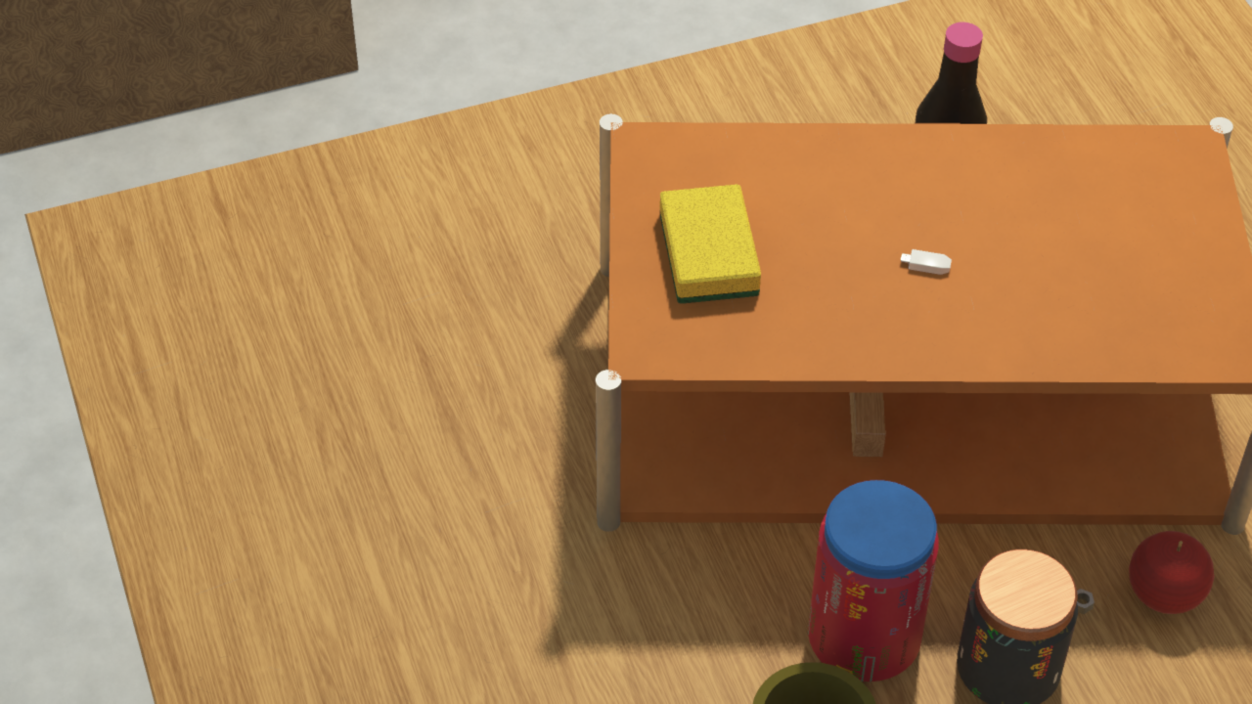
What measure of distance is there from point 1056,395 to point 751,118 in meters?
0.417

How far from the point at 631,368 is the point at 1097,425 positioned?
1.391 ft

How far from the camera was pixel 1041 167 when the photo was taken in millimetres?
1872

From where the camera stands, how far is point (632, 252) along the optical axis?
1810mm

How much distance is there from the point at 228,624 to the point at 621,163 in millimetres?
477

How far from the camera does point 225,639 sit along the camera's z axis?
1788 millimetres

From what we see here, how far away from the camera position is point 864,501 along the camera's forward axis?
1691 millimetres

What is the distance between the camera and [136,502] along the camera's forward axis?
1.873 metres

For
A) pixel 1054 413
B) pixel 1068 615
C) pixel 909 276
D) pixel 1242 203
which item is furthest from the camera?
pixel 1242 203

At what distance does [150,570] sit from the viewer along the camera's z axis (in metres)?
1.830

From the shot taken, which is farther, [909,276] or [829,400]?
[829,400]

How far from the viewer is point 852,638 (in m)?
1.721

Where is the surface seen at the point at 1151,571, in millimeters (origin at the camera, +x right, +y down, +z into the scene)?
(399, 167, 1773)

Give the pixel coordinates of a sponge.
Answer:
(709, 243)

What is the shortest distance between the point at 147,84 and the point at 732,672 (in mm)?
1608

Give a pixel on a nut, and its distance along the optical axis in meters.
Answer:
[1086, 597], 1.812 meters

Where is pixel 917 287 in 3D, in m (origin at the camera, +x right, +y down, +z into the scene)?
(0.223, -0.049, 1.787)

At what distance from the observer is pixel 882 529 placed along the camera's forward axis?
167.5 cm

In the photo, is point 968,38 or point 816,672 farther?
point 968,38
